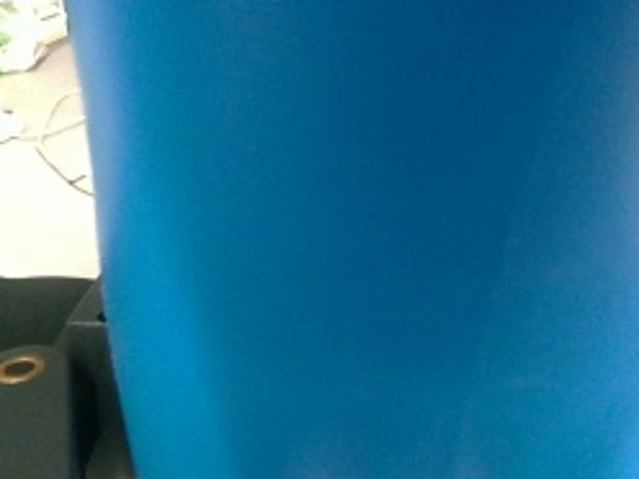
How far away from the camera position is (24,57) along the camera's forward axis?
2.177 meters

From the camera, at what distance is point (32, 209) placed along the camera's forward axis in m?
1.471

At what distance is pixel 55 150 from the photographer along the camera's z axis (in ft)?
5.476

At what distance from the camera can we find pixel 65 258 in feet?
4.363

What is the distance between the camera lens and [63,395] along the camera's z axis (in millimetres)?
74

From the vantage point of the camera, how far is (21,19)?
7.368 feet

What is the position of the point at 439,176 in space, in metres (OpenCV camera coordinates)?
(0.009, -0.005, 0.043)

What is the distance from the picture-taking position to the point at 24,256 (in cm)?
133.5

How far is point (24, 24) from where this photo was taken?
224.6 cm

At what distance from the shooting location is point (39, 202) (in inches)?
58.91

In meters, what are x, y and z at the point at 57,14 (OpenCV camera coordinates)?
(-1.159, -1.001, 2.373)

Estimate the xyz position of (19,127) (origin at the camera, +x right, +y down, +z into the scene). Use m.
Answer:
(-1.000, -0.374, 1.778)
